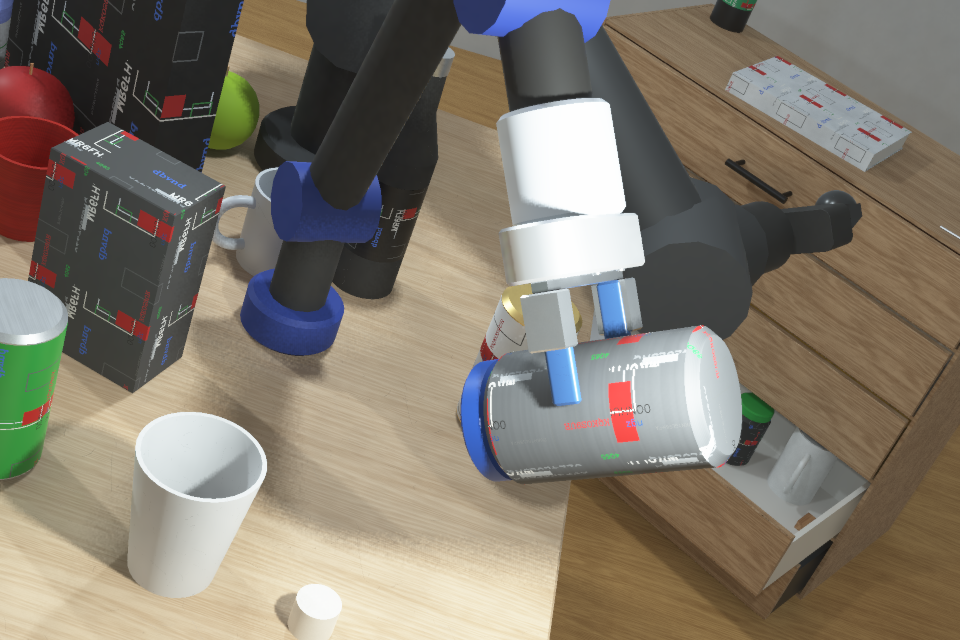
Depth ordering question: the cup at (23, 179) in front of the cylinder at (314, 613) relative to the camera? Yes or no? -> No.
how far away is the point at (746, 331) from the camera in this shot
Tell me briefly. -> Maybe 208.2 cm.
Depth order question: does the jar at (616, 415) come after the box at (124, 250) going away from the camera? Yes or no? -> No.
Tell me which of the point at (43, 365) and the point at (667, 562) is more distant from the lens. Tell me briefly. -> I think the point at (667, 562).
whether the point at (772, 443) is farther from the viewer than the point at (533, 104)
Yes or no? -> Yes.
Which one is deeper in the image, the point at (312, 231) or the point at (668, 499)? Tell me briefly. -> The point at (668, 499) is further.
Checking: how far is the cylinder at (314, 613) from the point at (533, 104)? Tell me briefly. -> They're about 35.0 cm apart.
